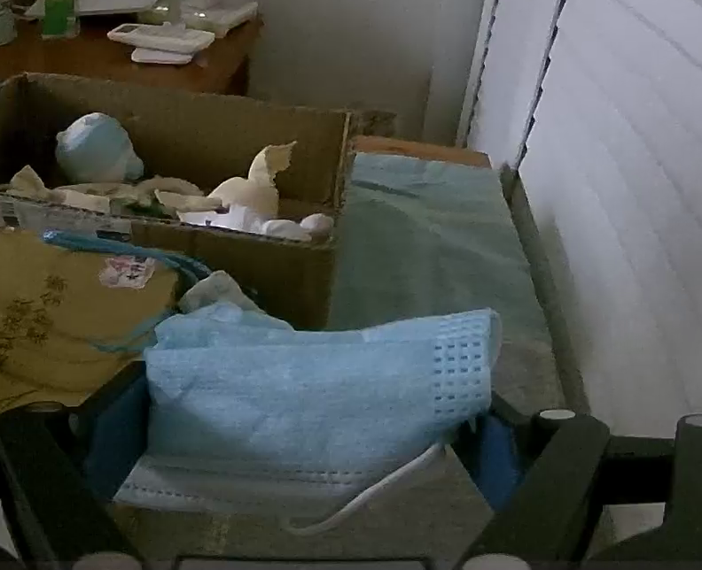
Which is further off, pixel x=611, y=54 or pixel x=409, y=346?
(a) pixel x=409, y=346
(b) pixel x=611, y=54

b

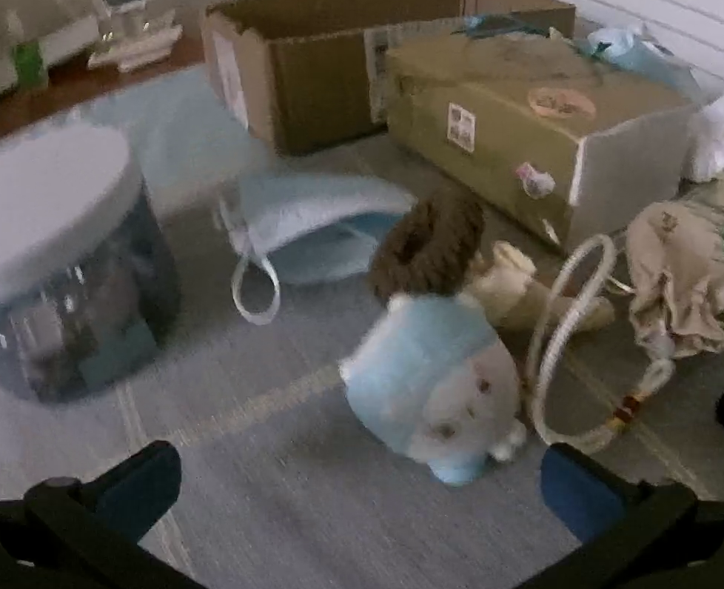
Which is further off, pixel x=520, y=472 or pixel x=691, y=65?
(a) pixel x=691, y=65
(b) pixel x=520, y=472

a

